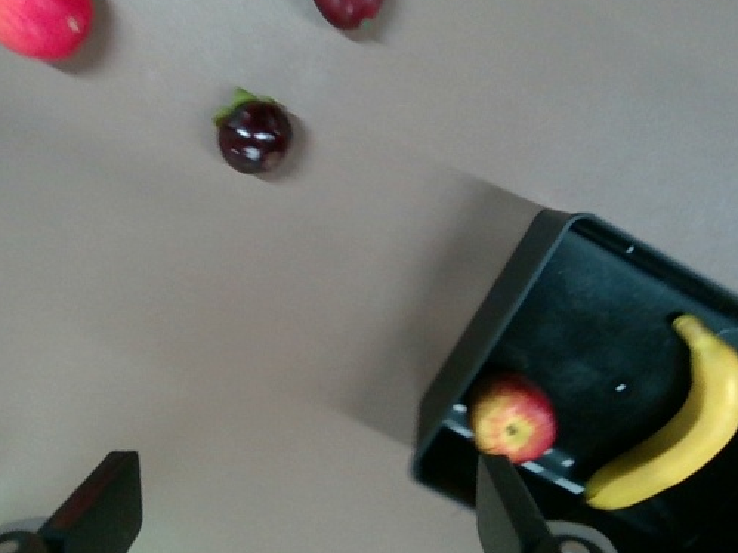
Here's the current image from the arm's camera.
> For someone standing behind the camera and facing the same way, is the banana seen at column 660, row 462 to their right or left of the apple seen at column 512, row 420?
Right.
> A crop window is centered on the banana seen at column 660, row 462. To re-center it on the apple seen at column 512, row 420, which way should it slide, right or left?
Left.
